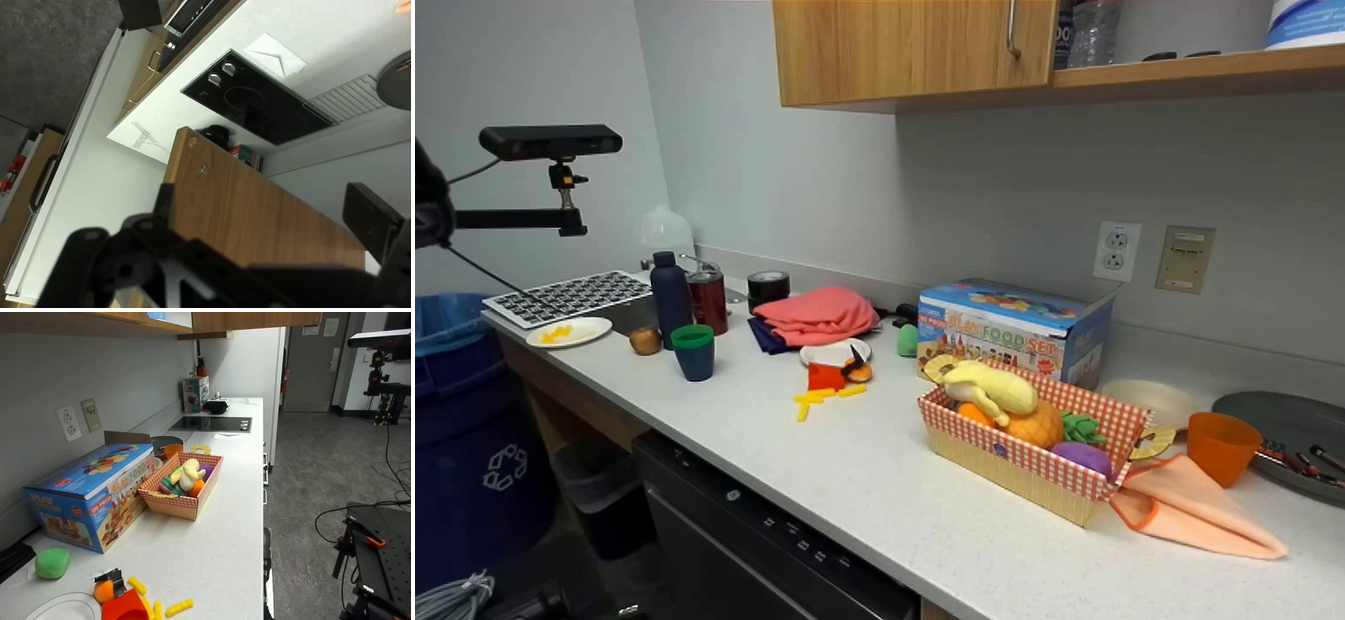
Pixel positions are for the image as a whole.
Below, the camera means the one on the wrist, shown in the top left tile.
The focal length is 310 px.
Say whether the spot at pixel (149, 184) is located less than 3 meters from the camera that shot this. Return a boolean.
true
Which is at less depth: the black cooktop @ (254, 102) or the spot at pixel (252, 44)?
spot at pixel (252, 44)
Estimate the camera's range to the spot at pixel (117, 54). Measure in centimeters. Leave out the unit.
205.5
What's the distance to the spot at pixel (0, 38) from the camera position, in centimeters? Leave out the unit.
269.6
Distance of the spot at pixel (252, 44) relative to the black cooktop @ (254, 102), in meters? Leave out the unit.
0.268
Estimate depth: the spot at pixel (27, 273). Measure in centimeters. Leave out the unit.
143.7
